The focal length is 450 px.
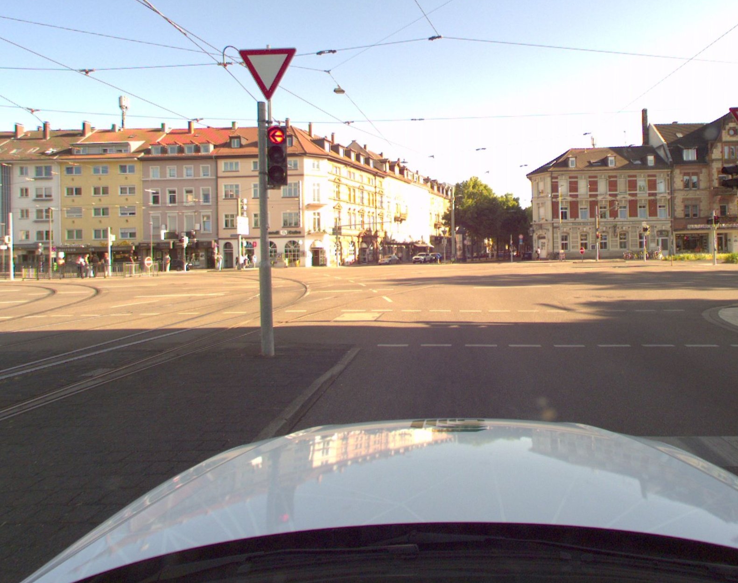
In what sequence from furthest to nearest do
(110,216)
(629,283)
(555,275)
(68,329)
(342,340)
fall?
(110,216)
(555,275)
(629,283)
(68,329)
(342,340)

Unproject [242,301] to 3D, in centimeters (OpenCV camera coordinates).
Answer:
(-366, 24, 1450)

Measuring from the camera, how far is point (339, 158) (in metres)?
61.4

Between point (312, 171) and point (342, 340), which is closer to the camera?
point (342, 340)

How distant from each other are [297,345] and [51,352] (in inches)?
143

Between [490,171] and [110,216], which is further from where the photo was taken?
[110,216]

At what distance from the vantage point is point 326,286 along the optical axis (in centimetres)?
1917

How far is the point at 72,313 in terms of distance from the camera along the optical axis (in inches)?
505

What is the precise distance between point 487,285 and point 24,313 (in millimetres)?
13821

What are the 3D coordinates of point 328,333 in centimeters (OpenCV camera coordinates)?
(-62, 70, 812)

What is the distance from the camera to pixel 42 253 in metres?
65.8

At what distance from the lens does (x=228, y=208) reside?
6122cm

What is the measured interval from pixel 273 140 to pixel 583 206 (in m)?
55.3

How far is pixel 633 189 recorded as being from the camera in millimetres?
51611

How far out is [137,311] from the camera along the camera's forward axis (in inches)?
509

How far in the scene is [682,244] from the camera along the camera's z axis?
51.6m

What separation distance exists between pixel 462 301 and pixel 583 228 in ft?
159

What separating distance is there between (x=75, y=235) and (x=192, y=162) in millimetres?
18093

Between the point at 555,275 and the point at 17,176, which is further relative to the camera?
the point at 17,176

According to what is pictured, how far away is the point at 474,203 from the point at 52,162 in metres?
55.8

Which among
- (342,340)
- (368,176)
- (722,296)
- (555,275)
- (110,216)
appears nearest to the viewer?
(342,340)

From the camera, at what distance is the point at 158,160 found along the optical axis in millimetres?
61992

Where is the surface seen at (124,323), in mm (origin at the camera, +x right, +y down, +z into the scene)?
(-4928, 598, 10476)
